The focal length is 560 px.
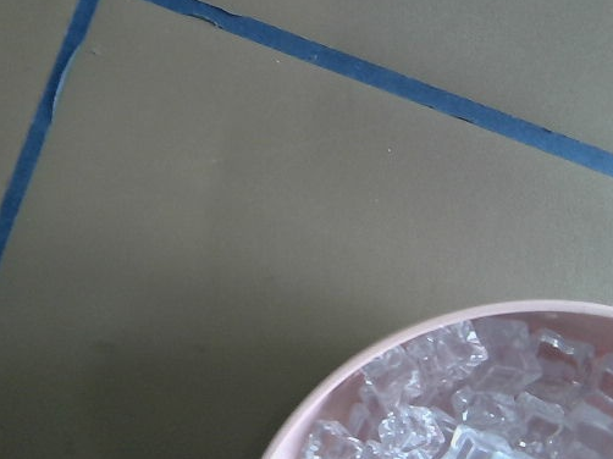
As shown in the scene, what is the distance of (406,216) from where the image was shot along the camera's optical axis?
0.899 ft

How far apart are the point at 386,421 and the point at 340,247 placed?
0.087 m

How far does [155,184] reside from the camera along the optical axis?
0.282 m

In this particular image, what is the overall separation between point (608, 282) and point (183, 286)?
0.206m

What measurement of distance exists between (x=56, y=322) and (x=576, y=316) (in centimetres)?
23.9

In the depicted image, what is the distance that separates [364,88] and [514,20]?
0.254ft

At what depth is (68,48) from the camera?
284mm

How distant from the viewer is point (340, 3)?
275mm

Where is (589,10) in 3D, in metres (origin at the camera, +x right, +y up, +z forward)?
(0.133, 0.103, 0.267)

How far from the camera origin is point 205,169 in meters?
0.281

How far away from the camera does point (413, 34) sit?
0.273 m

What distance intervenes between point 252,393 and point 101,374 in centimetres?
7.7

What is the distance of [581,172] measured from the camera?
0.268 meters

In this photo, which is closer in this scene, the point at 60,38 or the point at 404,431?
the point at 404,431

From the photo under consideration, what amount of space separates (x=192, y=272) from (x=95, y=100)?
98mm

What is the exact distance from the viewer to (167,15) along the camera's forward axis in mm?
281

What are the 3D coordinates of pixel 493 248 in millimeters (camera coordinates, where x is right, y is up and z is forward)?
(90, -9, 271)

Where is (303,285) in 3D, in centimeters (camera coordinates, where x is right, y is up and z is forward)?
(-0.1, -2.7, 27.8)

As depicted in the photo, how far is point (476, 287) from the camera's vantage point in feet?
0.893

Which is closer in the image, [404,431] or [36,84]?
[404,431]
